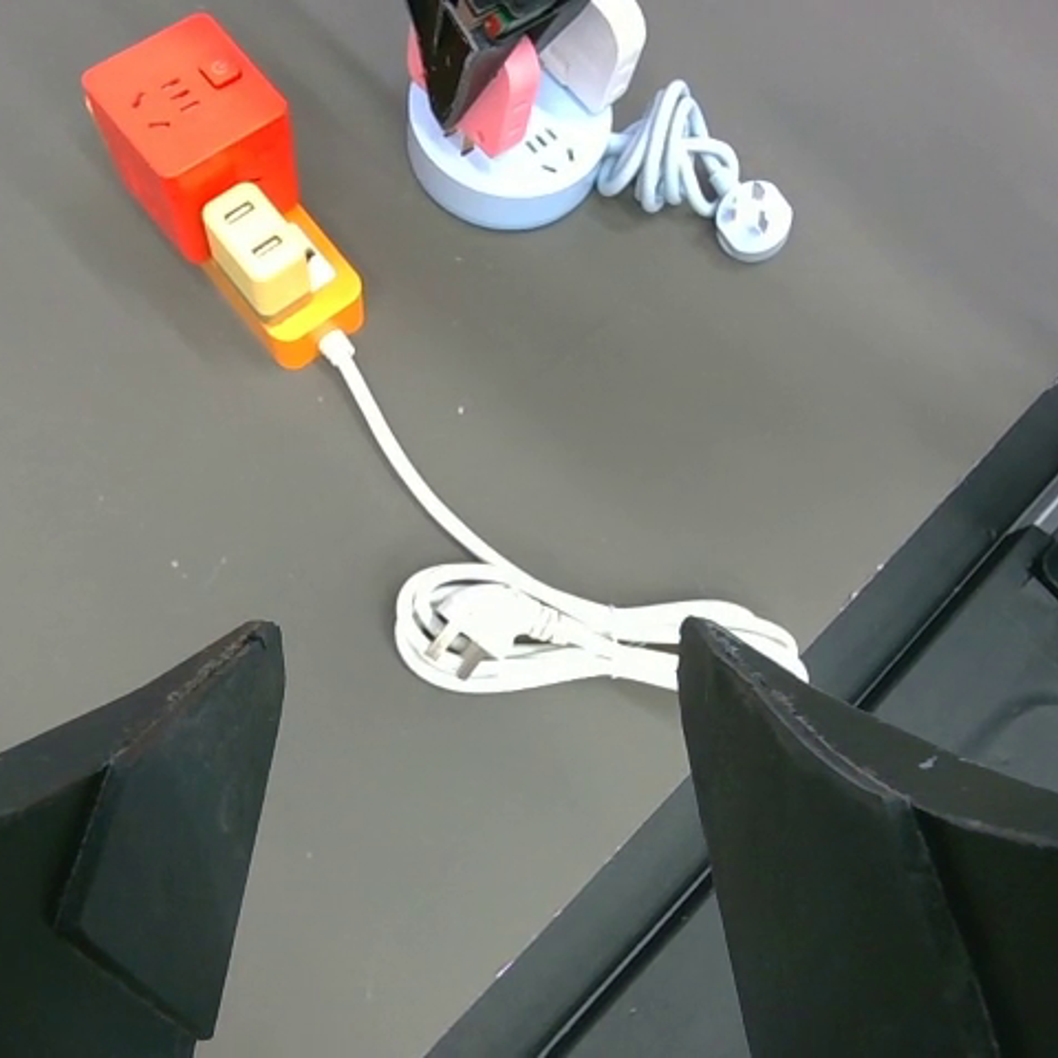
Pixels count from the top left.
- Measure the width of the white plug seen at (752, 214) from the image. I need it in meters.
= 0.036
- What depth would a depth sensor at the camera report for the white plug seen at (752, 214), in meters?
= 0.424
